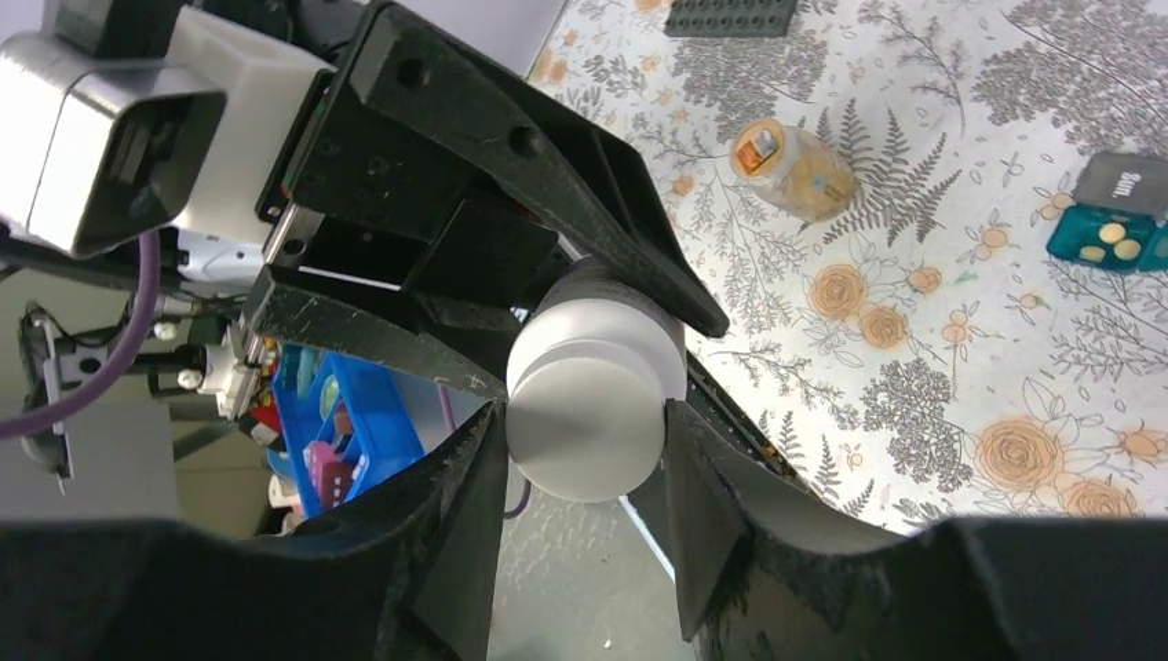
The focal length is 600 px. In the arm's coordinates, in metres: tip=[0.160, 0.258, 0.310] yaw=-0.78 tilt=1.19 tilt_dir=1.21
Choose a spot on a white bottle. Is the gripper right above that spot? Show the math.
White bottle: pixel (598, 351)
Spot straight below the gripper: (586, 410)
Gap right in the picture ≈ 0.010 m
Gap up in the picture ≈ 0.014 m
Picture right, in the arm's axes = (cos(yaw), sin(yaw)) = (cos(-0.78), sin(-0.78)) = (0.711, -0.703)
Picture up, in the arm's axes = (-sin(yaw), cos(yaw)) = (0.703, 0.711)
Move = gap right · picture right + gap up · picture up = 0.010 · (0.711, -0.703) + 0.014 · (0.703, 0.711) = (0.017, 0.003) m
Target = tip + move = (0.160, 0.258) + (0.017, 0.003) = (0.177, 0.261) m
Distance to move = √(0.017² + 0.003²) = 0.017 m
Lined up (within 0.02 m)? 0.017 < 0.02, so yes
